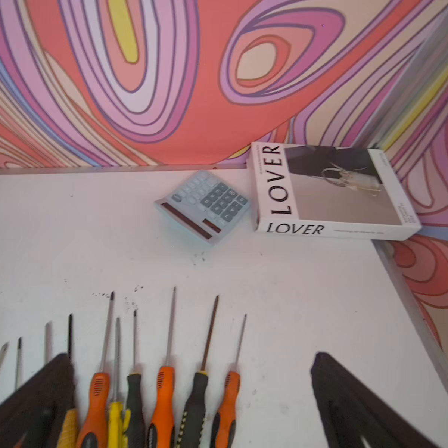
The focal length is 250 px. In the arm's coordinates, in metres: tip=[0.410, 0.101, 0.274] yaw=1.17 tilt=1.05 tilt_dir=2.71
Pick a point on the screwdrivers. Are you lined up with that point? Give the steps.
Screwdrivers: at (163, 400)
Spot straight below the gripper: (187, 392)
Error right in the image ≈ -0.028 m
Error up in the image ≈ -0.008 m
Image right, in the arm's axes = (cos(yaw), sin(yaw)) = (cos(1.17), sin(1.17)) = (0.390, 0.921)
Image up, in the arm's axes = (-sin(yaw), cos(yaw)) = (-0.921, 0.390)
Move = error right * image right + error up * image up = -0.028 * (0.390, 0.921) + (-0.008) * (-0.921, 0.390) = (-0.004, -0.029) m
Target = tip + move = (0.410, 0.101) + (-0.004, -0.029) = (0.406, 0.072) m
Length of the move = sqrt((-0.004)^2 + (-0.029)^2) = 0.029 m
Lined up (within 0.02 m)? 0.029 >= 0.02, so no
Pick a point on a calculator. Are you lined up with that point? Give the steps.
Calculator: at (204, 206)
Spot straight below the gripper: (187, 392)
Error right in the image ≈ 0.019 m
Error up in the image ≈ 0.258 m
Image right, in the arm's axes = (cos(yaw), sin(yaw)) = (cos(1.17), sin(1.17)) = (0.390, 0.921)
Image up, in the arm's axes = (-sin(yaw), cos(yaw)) = (-0.921, 0.390)
Move = error right * image right + error up * image up = 0.019 * (0.390, 0.921) + 0.258 * (-0.921, 0.390) = (-0.230, 0.118) m
Target = tip + move = (0.410, 0.101) + (-0.230, 0.118) = (0.180, 0.219) m
Length of the move = sqrt((-0.230)^2 + 0.118^2) = 0.259 m
Lined up (within 0.02 m)? 0.259 >= 0.02, so no
